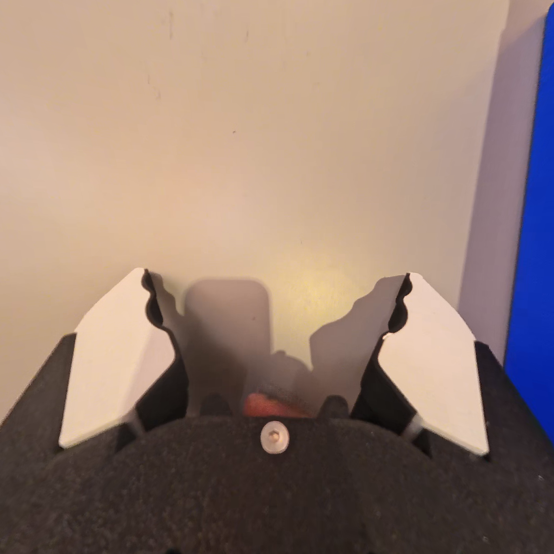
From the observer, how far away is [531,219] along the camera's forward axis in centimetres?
12.9

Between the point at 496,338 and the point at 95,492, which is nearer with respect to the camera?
the point at 95,492

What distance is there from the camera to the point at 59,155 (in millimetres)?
139

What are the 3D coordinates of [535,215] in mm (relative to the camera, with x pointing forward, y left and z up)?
(127, -141, 34)

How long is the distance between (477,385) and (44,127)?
0.242 m

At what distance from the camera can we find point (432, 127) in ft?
0.467

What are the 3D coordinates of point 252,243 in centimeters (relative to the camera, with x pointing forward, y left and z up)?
(13.5, 1.4, 1.9)

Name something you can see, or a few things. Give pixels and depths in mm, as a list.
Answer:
- blue panel (536, 179): 131 mm

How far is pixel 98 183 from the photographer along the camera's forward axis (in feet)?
0.451

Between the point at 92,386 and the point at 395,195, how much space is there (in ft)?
0.530

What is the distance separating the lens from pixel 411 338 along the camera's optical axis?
0.078 m

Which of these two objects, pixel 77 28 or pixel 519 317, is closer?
pixel 519 317

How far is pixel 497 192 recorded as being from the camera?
0.453ft

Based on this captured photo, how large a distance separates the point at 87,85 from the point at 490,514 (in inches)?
9.71

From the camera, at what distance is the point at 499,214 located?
13.7cm

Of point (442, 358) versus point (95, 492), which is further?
point (442, 358)

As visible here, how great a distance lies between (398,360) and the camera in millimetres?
71

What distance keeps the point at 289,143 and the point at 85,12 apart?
0.516ft
